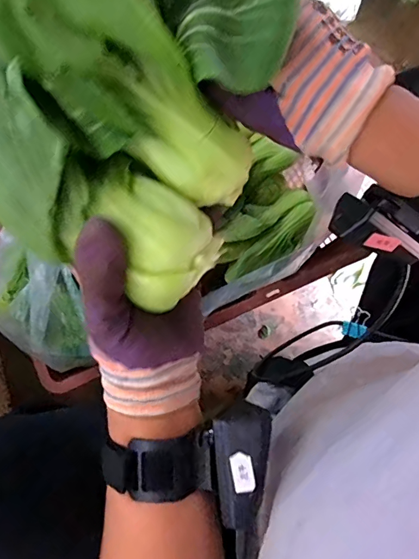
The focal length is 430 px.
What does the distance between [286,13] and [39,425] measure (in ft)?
1.171

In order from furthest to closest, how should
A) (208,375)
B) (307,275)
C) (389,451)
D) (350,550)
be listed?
(208,375), (307,275), (389,451), (350,550)

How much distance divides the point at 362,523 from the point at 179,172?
19.0 centimetres

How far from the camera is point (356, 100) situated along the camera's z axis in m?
0.234

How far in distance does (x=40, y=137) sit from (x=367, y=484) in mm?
230

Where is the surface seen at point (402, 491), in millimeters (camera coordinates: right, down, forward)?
(82, 90, 192)

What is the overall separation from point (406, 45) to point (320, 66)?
0.782m

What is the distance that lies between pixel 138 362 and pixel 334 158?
16.3 cm

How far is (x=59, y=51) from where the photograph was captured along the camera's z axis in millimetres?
189

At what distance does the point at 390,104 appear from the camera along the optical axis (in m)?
0.249

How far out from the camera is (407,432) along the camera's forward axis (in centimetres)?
21.0

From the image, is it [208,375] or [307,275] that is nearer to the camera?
[307,275]

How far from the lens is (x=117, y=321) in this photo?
0.769ft

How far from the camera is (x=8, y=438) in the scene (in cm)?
35.3

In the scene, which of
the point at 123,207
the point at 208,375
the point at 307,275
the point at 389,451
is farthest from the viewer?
the point at 208,375

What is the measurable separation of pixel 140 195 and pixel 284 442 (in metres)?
0.206

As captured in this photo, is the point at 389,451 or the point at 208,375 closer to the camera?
the point at 389,451

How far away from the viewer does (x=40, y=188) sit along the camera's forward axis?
213 millimetres

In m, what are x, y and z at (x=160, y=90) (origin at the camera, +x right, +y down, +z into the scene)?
(-0.026, -0.099, 0.218)

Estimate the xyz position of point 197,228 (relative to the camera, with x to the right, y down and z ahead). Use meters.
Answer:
(-0.007, -0.029, 0.242)

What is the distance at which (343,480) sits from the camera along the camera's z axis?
0.703ft

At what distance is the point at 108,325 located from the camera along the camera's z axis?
0.756 ft
